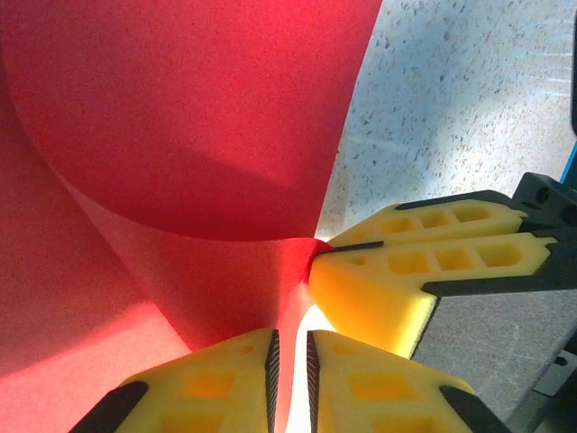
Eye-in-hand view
Distance of the sheet at (x=180, y=134) from camera < 5 cm? Reply YES or NO. If something is missing from the image, reply none.
NO

